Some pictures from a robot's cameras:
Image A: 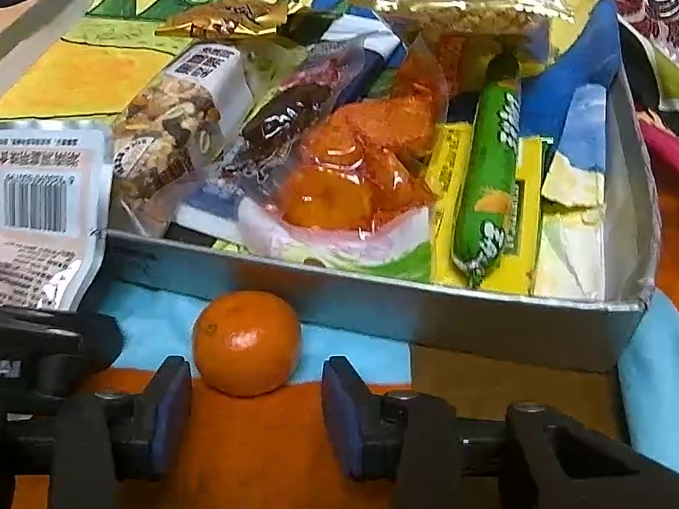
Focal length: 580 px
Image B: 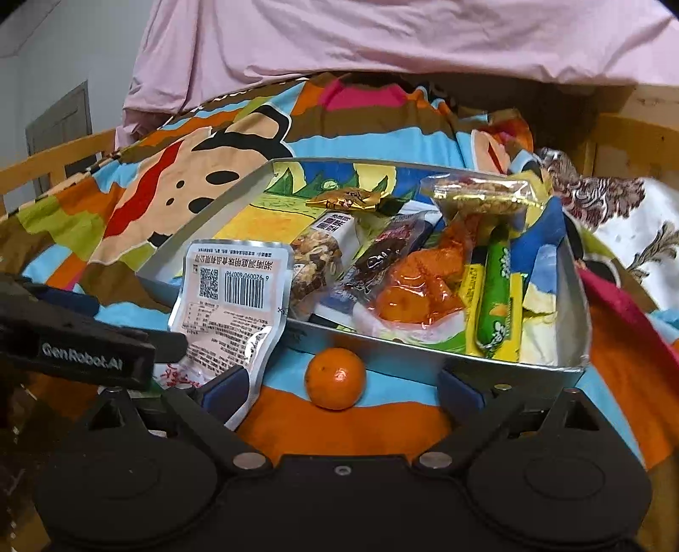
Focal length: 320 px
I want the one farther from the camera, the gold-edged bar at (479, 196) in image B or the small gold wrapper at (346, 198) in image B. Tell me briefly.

The small gold wrapper, it's more distant.

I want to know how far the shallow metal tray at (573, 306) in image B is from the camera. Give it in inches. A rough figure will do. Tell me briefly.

Its depth is about 6 inches.

